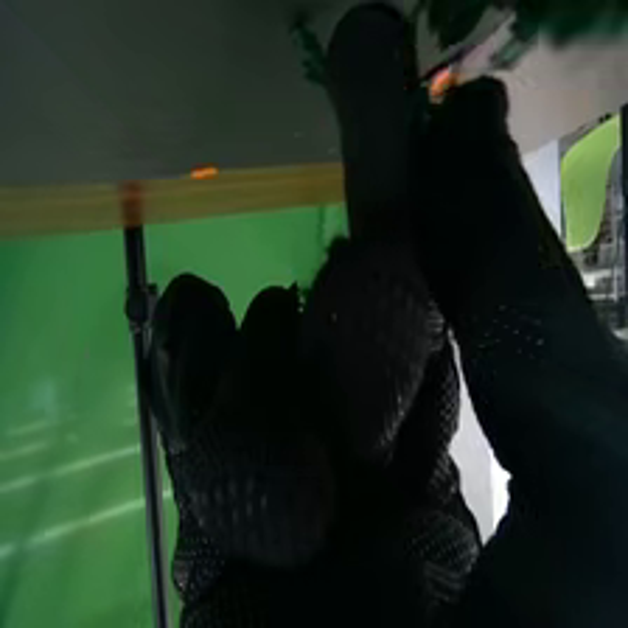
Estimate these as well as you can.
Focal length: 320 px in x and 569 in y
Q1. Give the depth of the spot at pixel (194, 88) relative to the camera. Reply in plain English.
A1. The depth of the spot at pixel (194, 88) is 0.168 metres.

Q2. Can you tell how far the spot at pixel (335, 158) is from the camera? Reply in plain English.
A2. The spot at pixel (335, 158) lies at roughly 0.292 metres from the camera.

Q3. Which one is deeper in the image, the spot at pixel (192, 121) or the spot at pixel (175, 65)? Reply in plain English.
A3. As for the spot at pixel (175, 65) and the spot at pixel (192, 121), the farther away is the spot at pixel (192, 121).

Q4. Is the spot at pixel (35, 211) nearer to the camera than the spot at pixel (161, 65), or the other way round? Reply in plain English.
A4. Of the two, the spot at pixel (161, 65) and the spot at pixel (35, 211), the one nearest the camera is the spot at pixel (161, 65).

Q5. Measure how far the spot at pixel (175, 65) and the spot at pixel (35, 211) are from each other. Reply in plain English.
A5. The distance from the spot at pixel (175, 65) to the spot at pixel (35, 211) is 0.227 metres.

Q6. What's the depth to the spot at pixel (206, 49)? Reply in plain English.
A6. In this image, the depth of the spot at pixel (206, 49) is roughly 0.143 metres.

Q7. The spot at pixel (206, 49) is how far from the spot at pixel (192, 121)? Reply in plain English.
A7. Straight-line distance, the spot at pixel (192, 121) to the spot at pixel (206, 49): 0.062 metres.

